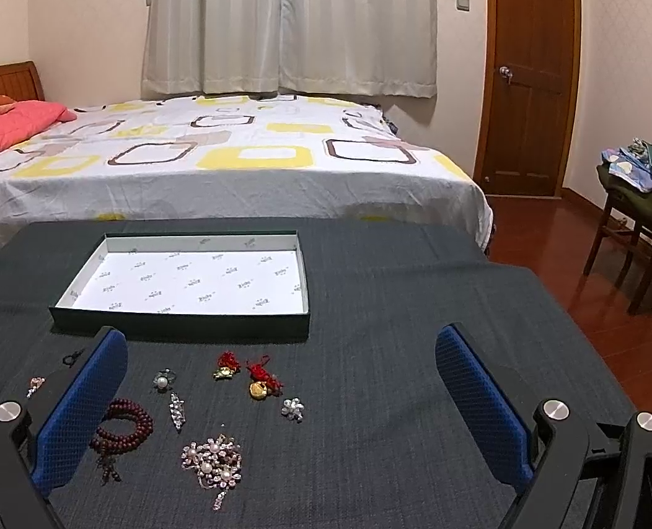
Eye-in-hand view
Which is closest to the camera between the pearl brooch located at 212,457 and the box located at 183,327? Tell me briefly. The nearer one is the pearl brooch.
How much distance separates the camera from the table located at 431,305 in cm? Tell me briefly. Looks like 50.2cm.
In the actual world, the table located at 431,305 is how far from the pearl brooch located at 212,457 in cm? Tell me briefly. Roughly 33.8cm.
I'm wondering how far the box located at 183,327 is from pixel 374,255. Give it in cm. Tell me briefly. Somewhere around 33.4cm.
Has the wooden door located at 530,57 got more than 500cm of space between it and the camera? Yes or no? no
